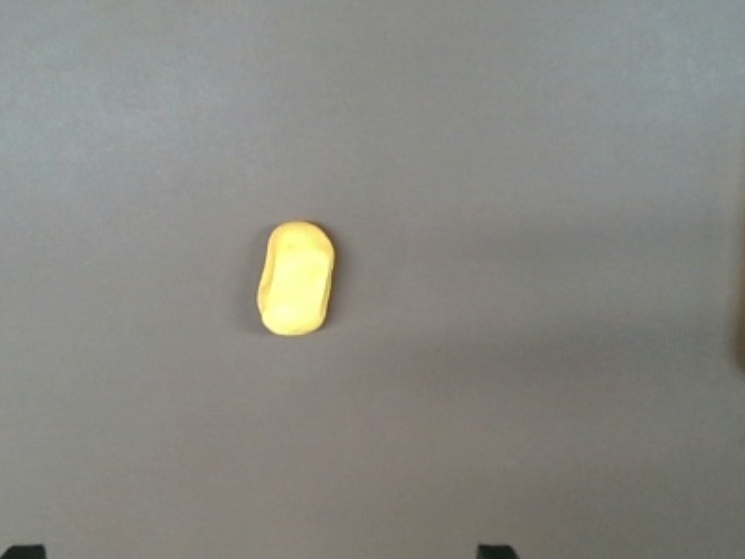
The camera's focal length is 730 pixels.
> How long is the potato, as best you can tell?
I make the potato about 9cm.
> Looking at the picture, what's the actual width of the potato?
I'd put it at 6cm.
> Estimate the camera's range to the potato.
The depth is 58cm.
